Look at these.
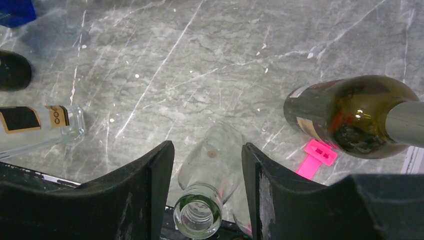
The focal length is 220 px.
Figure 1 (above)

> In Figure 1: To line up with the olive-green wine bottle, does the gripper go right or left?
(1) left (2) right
(1) left
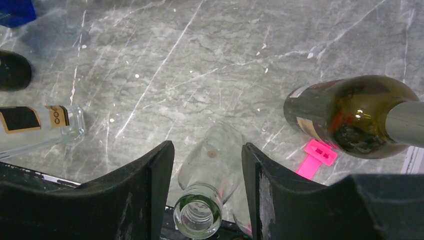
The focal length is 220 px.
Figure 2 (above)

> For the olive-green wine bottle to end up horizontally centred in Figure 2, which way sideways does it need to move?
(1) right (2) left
(1) right
